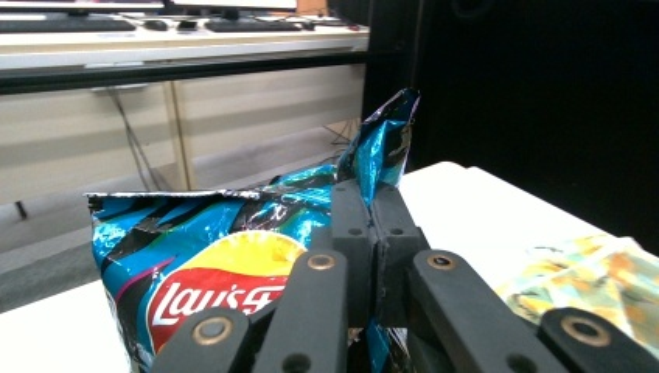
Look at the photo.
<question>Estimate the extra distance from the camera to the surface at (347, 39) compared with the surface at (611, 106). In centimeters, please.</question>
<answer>57 cm</answer>
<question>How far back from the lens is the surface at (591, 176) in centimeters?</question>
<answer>126 cm</answer>
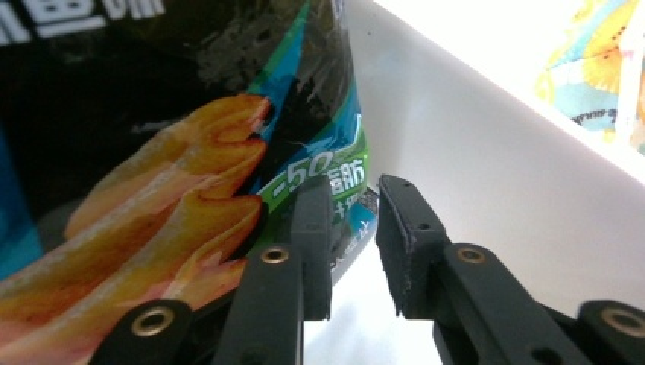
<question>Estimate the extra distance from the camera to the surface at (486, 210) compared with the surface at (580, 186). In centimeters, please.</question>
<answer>3 cm</answer>
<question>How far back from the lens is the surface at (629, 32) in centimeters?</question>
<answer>15 cm</answer>
